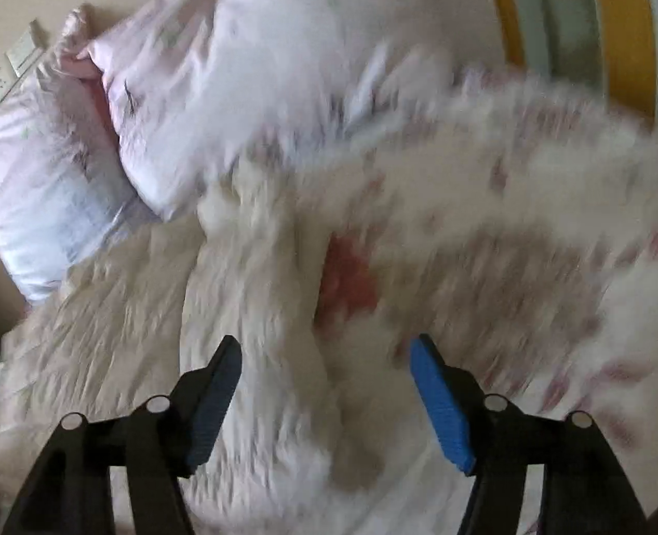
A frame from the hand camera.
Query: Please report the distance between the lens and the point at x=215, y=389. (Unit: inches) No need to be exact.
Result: 3in.
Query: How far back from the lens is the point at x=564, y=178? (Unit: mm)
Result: 224mm.
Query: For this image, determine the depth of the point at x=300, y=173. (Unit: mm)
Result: 392mm.
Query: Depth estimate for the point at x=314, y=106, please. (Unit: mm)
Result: 374mm.
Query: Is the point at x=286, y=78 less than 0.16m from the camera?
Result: No.
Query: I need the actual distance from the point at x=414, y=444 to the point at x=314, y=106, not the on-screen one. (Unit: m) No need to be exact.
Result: 0.38m.
